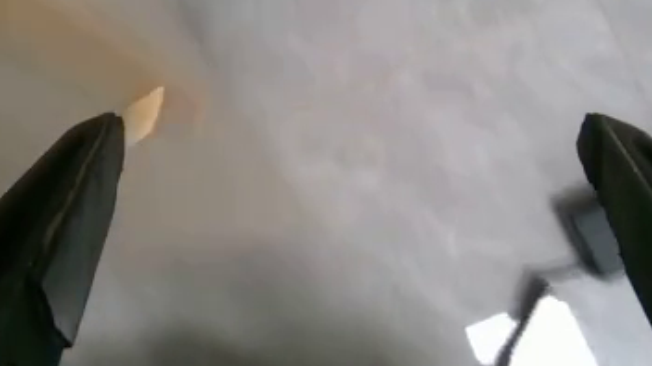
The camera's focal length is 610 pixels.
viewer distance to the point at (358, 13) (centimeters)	78.4
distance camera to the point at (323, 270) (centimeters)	76.1
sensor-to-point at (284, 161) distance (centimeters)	77.2
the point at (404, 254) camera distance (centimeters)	75.9
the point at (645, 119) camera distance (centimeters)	75.0
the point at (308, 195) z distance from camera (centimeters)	76.7
